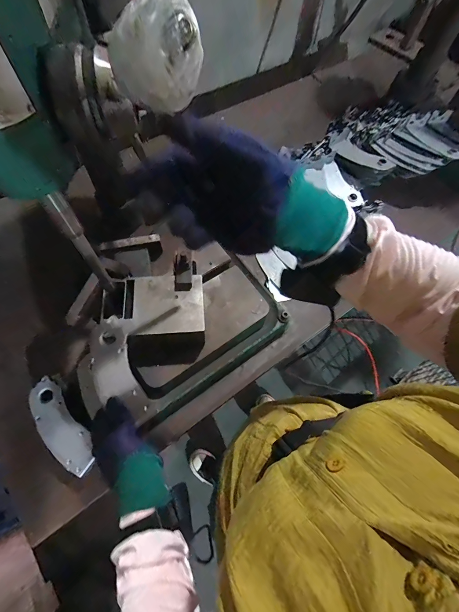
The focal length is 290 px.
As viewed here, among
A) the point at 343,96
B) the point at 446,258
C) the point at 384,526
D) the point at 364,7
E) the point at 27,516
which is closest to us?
the point at 384,526

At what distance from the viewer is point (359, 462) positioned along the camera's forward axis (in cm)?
21.7

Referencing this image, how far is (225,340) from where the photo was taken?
23.28 inches

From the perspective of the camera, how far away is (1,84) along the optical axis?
0.201 meters

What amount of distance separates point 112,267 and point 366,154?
0.736 metres

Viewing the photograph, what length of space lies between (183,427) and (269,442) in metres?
0.303

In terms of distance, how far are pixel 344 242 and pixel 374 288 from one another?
2.68 inches

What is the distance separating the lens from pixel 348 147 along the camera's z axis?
2.687 ft

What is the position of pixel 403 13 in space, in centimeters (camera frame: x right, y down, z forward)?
(79.8, -134.3, 132.9)

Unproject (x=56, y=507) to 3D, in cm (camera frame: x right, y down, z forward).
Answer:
(-30.7, 35.6, 51.2)

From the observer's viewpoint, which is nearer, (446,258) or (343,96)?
(446,258)

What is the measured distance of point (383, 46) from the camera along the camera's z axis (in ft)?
3.959

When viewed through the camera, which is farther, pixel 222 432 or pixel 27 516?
pixel 222 432

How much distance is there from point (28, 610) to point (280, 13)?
7.456 ft

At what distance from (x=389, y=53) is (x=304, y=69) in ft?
1.421

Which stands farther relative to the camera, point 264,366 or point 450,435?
point 264,366

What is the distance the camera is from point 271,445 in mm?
356

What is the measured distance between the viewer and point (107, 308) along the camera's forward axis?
1.822 ft

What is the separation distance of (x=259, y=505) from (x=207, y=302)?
0.423m

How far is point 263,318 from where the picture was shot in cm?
63.8

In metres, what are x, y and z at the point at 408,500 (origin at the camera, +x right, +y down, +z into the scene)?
(0.114, 0.124, 0.184)

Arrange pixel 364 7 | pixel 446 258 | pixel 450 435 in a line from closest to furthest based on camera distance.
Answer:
pixel 450 435, pixel 446 258, pixel 364 7

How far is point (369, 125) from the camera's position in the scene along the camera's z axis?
33.42 inches
